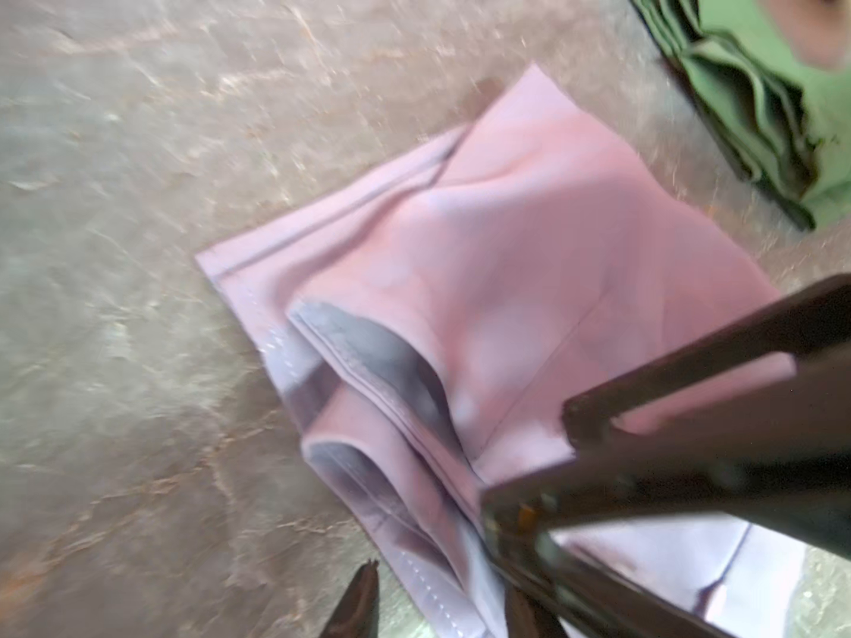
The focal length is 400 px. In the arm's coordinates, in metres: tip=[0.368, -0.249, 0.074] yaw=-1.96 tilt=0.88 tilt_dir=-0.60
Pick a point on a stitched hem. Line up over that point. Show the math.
Stitched hem: at (454, 607)
Spot straight below the gripper: (405, 561)
Gap right in the picture ≈ 0.018 m
Gap up in the picture ≈ -0.015 m
Picture right, in the arm's axes = (cos(yaw), sin(yaw)) = (cos(-1.96), sin(-1.96)) = (-0.379, -0.925)
Picture up, in the arm's axes = (-sin(yaw), cos(yaw)) = (0.925, -0.379)
Move = gap right * picture right + gap up * picture up = 0.018 * (-0.379, -0.925) + (-0.015) * (0.925, -0.379) = (-0.021, -0.011) m
New position = tip + move = (0.368, -0.249) + (-0.021, -0.011) = (0.347, -0.260) m
Distance to move = sqrt((-0.021)^2 + (-0.011)^2) = 0.024 m
Lined up before moving (within 0.02 m)? 0.024 >= 0.02, so no
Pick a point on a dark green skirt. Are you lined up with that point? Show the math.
Dark green skirt: at (840, 123)
Spot straight below the gripper: (405, 561)
Gap right in the picture ≈ 0.274 m
Gap up in the picture ≈ 0.239 m
Picture right, in the arm's axes = (cos(yaw), sin(yaw)) = (cos(-1.96), sin(-1.96)) = (-0.379, -0.925)
Picture up, in the arm's axes = (-sin(yaw), cos(yaw)) = (0.925, -0.379)
Move = gap right * picture right + gap up * picture up = 0.274 * (-0.379, -0.925) + 0.239 * (0.925, -0.379) = (0.117, -0.344) m
New position = tip + move = (0.368, -0.249) + (0.117, -0.344) = (0.485, -0.593) m
Distance to move = sqrt(0.117^2 + (-0.344)^2) = 0.363 m
Lined up (within 0.02 m)? 0.363 >= 0.02, so no
